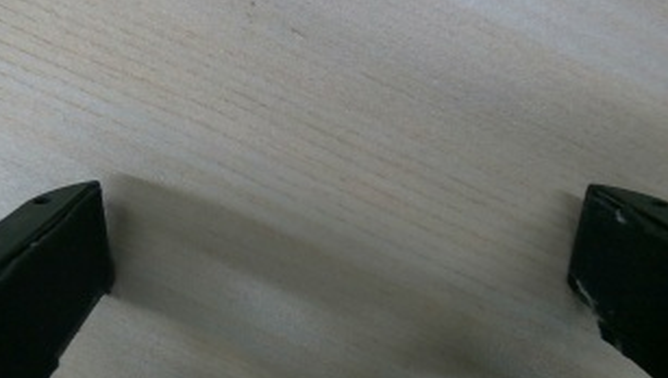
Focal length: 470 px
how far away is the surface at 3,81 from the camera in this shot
Measured from the camera, the surface at 3,81 is 9.0 cm away.
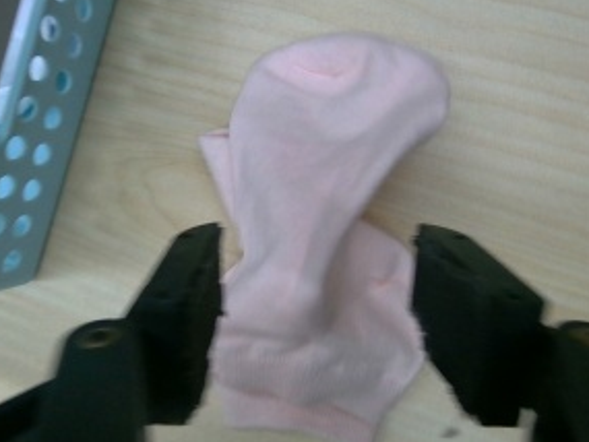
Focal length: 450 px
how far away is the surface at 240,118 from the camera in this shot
Measured from the camera, the surface at 240,118 is 17.8 cm away.
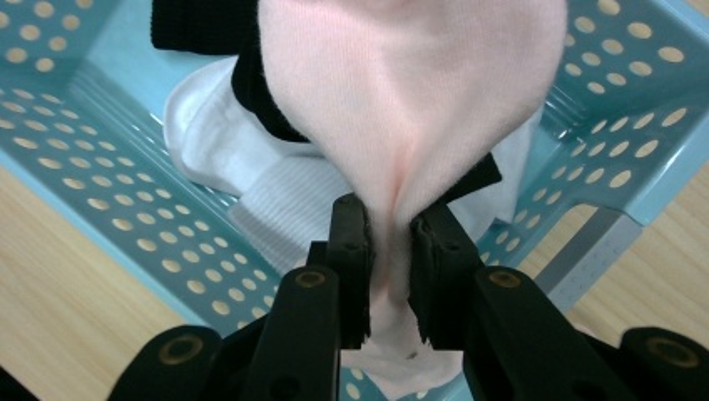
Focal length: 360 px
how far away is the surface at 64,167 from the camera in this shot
Measured from the camera, the surface at 64,167 is 17.3 cm away.
